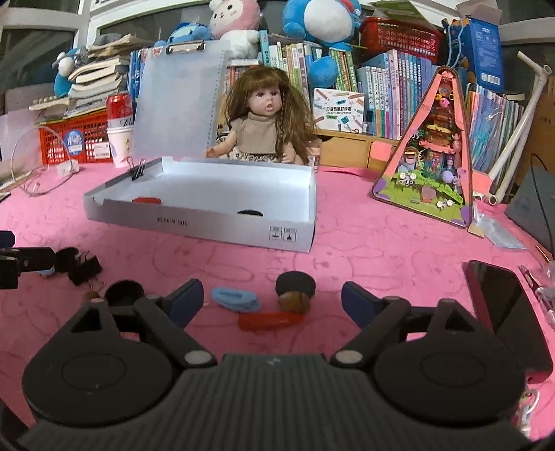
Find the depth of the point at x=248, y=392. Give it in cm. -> Its depth is about 4.4 centimeters.
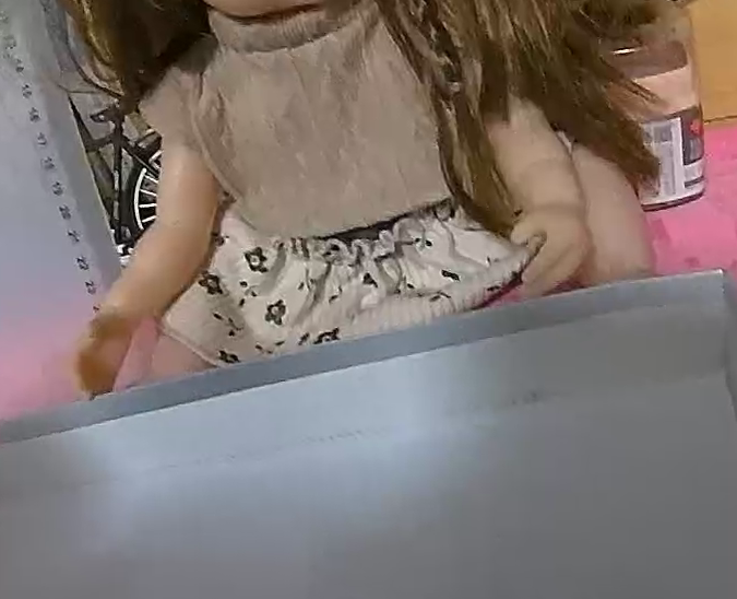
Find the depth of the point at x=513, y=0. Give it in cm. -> Its depth is about 23.7 centimeters.
